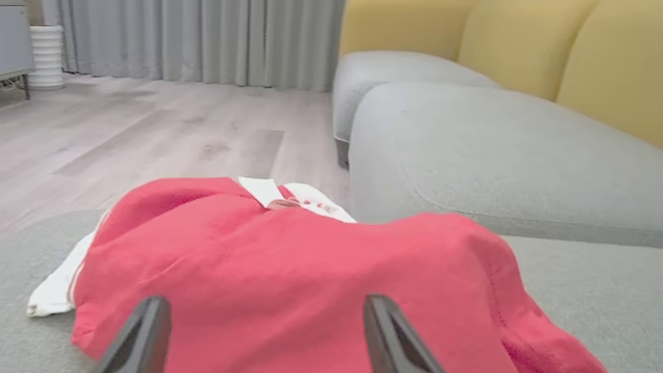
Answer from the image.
Distance of the point at (x=604, y=223) from the lens? -> ~650 millimeters
How far is the garment @ (x=314, y=309) from where the picture was taken? -> ~187 millimeters
Measure how far the garment @ (x=314, y=309) and the point at (x=318, y=161) are from each other. -> ~1771 millimeters
Between the point at (x=392, y=211) and the point at (x=604, y=223), what's the distance? -> ~261 millimeters
Which has the lower depth value, the point at (x=392, y=211) or the point at (x=105, y=20)? -> the point at (x=392, y=211)
Which has the larger depth value, the point at (x=206, y=43) or the point at (x=203, y=331)? -> the point at (x=206, y=43)
If you measured from the camera, would the point at (x=389, y=357) or the point at (x=318, y=161) be closer? -> the point at (x=389, y=357)
